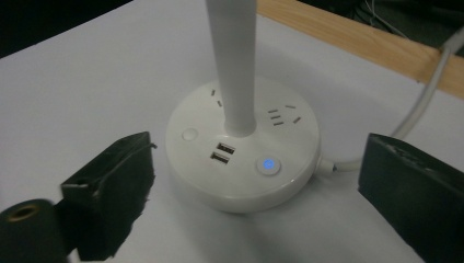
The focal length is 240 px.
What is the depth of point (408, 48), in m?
0.294
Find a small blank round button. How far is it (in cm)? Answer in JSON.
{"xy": [268, 162], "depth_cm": 15.6}
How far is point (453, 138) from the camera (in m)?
0.193
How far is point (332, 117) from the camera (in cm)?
21.4
